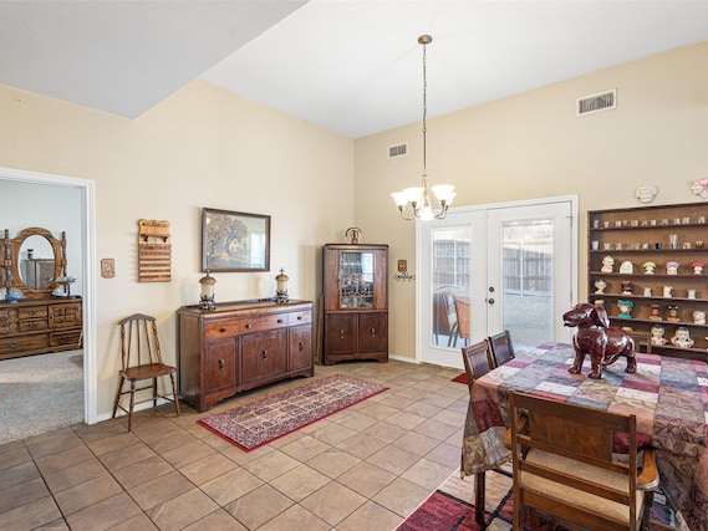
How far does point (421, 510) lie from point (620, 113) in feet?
13.1

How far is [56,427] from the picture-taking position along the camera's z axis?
339 centimetres

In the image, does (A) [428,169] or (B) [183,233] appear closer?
(B) [183,233]

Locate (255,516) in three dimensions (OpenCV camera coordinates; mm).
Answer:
(-556, 1428, 2177)

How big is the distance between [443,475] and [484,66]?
3.70 metres

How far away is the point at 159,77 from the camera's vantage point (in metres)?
2.81

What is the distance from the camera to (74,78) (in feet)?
9.42

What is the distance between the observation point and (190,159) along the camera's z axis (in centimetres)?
409

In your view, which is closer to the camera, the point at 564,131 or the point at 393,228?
the point at 564,131

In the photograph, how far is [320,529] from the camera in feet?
6.77

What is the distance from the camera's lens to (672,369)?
7.19ft

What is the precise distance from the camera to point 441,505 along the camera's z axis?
223cm

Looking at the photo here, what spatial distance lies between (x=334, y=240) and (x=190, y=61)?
3.42m

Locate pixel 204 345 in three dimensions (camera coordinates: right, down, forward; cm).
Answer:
(-141, 76, 365)

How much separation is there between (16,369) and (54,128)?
3.73m

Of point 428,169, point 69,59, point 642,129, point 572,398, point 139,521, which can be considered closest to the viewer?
point 572,398

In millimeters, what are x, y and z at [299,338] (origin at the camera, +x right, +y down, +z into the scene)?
(-651, 880, 4577)

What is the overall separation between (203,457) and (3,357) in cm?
485

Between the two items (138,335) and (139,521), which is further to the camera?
(138,335)

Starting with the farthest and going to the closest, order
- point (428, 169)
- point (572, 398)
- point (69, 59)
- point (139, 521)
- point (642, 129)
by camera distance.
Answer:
1. point (428, 169)
2. point (642, 129)
3. point (69, 59)
4. point (139, 521)
5. point (572, 398)

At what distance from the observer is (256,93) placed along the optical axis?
4.45 meters

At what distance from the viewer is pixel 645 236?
11.8ft

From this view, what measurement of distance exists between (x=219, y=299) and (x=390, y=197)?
2.73 m
